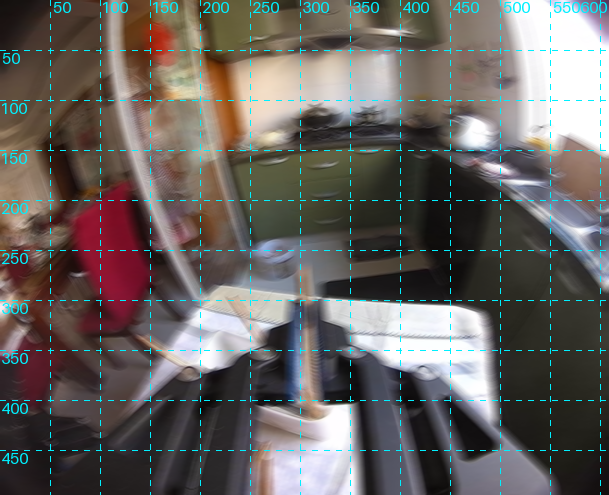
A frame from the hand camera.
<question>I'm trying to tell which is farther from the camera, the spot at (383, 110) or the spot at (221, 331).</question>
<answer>The spot at (383, 110).</answer>
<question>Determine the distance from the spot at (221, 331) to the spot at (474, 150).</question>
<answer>148.8 cm.</answer>
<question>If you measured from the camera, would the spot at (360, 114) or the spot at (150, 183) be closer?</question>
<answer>The spot at (150, 183).</answer>
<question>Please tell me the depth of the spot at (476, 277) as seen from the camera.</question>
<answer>86.3 cm.</answer>
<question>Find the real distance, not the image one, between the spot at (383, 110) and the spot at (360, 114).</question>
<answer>39.7 cm.</answer>
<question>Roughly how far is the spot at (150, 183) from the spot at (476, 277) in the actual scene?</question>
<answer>145.1 cm.</answer>
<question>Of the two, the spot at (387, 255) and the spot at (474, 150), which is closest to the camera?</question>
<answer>The spot at (474, 150).</answer>
